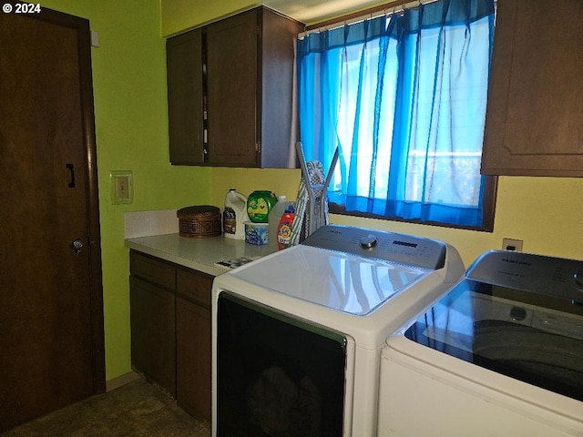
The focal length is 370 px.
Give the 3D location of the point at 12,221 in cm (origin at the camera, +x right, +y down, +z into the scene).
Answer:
(-136, 2, 181)

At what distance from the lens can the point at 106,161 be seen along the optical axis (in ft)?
6.90

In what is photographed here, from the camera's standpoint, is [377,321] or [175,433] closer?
[377,321]

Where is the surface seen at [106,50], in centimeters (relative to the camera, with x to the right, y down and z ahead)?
(-102, -92, 204)

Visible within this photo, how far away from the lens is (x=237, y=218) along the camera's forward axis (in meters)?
2.30

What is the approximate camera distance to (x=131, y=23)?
2.14 m

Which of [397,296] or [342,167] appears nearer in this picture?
[397,296]

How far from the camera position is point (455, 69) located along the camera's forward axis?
1.50 m

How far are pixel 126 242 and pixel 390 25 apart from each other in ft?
6.05

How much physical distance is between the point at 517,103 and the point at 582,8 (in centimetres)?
26

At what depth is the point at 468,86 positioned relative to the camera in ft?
4.84

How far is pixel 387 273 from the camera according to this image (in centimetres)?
123

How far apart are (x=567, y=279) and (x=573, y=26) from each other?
2.36 ft

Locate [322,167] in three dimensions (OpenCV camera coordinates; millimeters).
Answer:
(153, -251, 1812)

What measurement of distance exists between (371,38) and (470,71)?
1.62 ft

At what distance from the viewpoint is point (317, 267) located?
1.32 meters

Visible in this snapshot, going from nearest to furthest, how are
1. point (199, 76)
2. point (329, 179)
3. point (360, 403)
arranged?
point (360, 403) < point (329, 179) < point (199, 76)

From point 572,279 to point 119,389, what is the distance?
2378 mm

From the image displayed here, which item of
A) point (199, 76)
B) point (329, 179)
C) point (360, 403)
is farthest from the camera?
point (199, 76)

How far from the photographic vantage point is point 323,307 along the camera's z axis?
100 centimetres

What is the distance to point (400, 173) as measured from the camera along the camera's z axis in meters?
1.67

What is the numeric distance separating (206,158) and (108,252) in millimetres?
791

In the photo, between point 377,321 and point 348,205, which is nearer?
point 377,321
